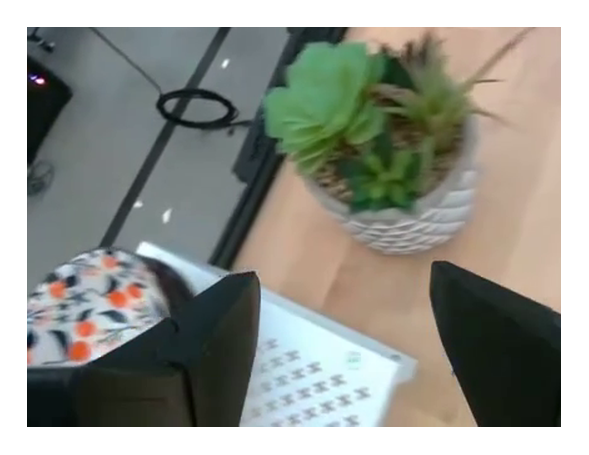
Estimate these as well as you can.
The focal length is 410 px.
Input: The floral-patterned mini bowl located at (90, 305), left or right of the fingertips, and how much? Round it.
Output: 14 cm to the left
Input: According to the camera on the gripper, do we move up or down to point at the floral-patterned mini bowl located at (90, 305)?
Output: down
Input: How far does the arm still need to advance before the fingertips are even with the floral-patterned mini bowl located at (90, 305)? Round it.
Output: 11 cm
